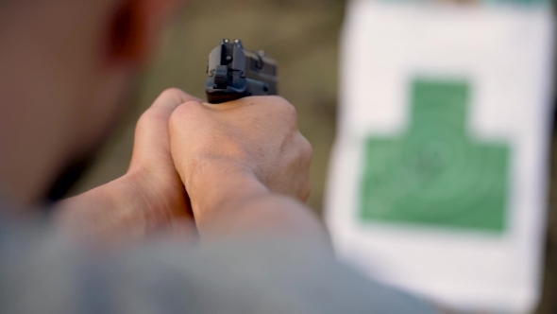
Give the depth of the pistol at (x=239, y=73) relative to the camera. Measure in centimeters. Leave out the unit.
64.8
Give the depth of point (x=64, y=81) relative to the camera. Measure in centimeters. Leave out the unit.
41.5
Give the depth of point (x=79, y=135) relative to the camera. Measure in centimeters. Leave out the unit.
42.7
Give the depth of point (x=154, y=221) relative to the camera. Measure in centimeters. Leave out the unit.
65.0
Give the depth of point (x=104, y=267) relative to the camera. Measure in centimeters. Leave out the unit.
38.0
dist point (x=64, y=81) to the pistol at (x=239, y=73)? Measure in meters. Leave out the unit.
0.247
